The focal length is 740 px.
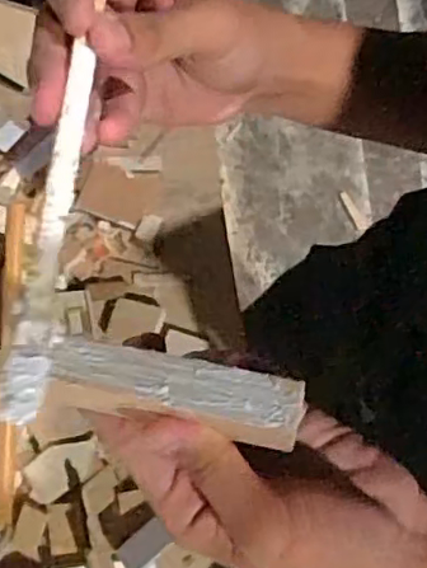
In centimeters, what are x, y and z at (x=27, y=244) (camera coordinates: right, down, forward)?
(-19.2, -4.0, 77.7)

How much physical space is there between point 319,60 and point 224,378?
0.20 meters

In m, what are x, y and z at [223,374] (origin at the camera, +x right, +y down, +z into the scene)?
(0.003, 0.031, 0.255)

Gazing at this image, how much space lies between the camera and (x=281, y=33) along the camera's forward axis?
1.203 feet

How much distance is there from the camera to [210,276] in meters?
0.79

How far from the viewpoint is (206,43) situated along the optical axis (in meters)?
0.31

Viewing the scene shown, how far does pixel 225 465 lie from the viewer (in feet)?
0.89

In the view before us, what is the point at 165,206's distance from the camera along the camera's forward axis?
80.9cm

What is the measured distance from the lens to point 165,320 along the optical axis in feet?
2.52

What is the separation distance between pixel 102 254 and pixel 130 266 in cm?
3.3

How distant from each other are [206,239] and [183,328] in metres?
0.10

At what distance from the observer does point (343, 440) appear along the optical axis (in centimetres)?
31.3

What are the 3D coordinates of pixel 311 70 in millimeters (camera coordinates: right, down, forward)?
(51, -109, 383)

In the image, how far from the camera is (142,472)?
29.1 centimetres

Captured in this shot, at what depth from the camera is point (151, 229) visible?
2.639ft
